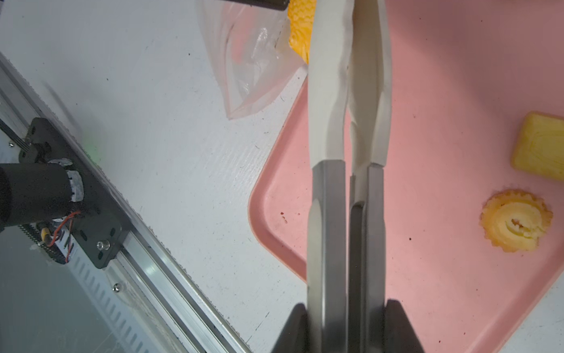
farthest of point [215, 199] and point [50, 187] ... point [50, 187]
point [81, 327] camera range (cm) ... 39.6
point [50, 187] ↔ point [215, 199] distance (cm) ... 20.1
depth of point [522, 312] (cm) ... 15.6
